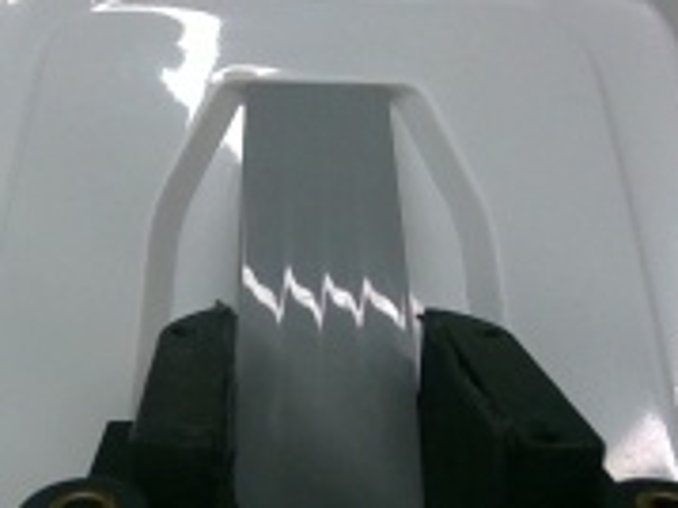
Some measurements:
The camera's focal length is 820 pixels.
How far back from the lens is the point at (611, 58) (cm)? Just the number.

16.9

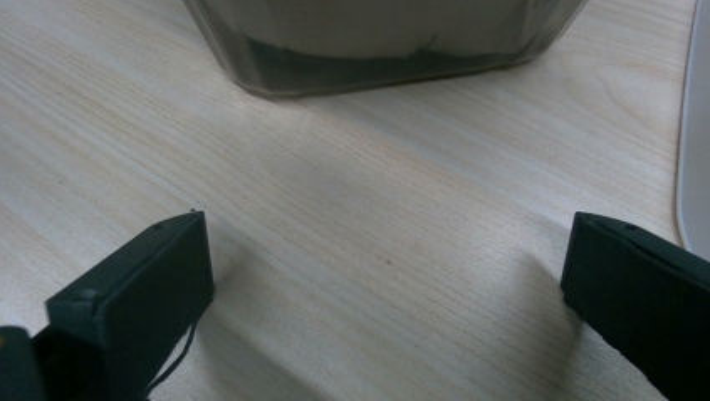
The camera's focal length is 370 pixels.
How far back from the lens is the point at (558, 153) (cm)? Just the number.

11.8

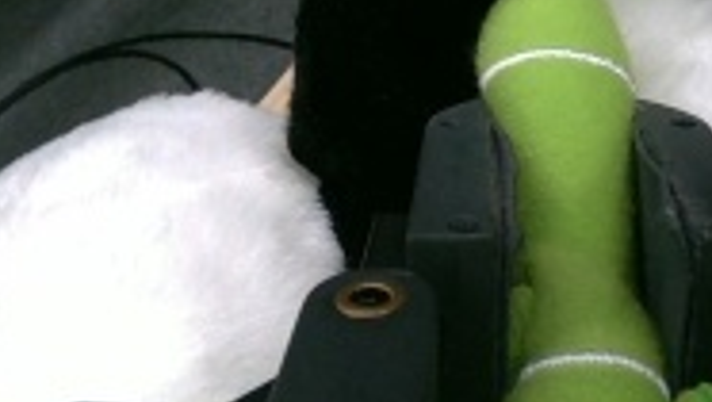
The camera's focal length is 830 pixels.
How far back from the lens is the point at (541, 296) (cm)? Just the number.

8.6

